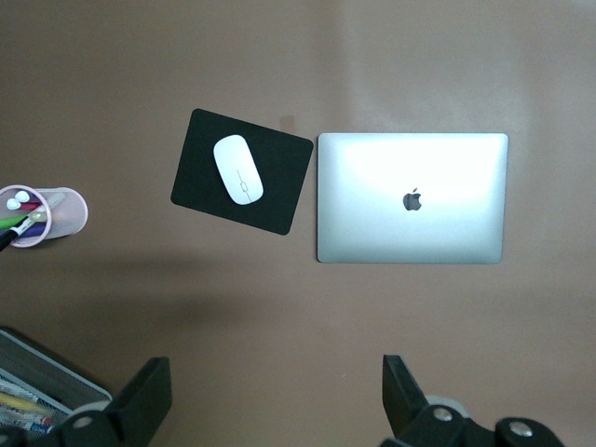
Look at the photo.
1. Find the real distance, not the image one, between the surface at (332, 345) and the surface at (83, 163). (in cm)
That's roughly 52.2 cm.
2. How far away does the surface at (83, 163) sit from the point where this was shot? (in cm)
Looks like 60.0 cm.
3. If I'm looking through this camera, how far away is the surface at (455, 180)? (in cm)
Roughly 57.8 cm from the viewpoint.
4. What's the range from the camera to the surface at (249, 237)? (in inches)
23.8 in or so.
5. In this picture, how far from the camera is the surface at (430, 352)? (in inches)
I'd say 24.2 in.
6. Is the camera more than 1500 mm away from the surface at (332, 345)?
No
